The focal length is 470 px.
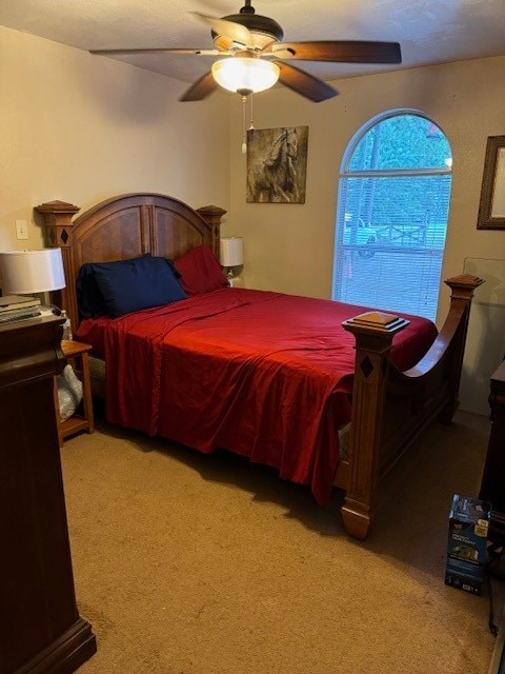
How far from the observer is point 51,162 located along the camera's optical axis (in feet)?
10.2

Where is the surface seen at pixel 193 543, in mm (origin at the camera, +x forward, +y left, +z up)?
(2090, 266, -924)

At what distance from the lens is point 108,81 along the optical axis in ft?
11.1

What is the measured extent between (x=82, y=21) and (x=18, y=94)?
1.93 feet

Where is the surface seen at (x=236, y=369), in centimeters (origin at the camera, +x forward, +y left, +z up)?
(243, 8, -17)

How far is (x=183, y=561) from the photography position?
1.98 meters

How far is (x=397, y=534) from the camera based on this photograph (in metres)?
2.17

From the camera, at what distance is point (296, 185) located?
427cm

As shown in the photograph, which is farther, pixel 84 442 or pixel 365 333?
pixel 84 442

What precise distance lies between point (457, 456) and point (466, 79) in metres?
2.61

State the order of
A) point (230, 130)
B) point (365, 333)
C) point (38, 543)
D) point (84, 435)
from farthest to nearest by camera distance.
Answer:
point (230, 130), point (84, 435), point (365, 333), point (38, 543)

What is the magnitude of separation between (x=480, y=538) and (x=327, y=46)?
2.14m

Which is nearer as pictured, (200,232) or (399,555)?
(399,555)

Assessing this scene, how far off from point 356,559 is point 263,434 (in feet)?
2.31

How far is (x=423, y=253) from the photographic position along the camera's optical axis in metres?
3.84

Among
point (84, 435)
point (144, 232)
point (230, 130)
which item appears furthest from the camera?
point (230, 130)

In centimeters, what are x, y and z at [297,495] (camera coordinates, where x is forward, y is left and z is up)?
(246, -24, -83)

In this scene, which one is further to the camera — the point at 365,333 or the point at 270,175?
the point at 270,175

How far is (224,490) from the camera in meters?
2.50

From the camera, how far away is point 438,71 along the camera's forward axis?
11.2 ft

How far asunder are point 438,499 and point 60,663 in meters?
1.87

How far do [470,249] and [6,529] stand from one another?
3.44m

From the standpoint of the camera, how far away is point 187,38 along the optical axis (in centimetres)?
294
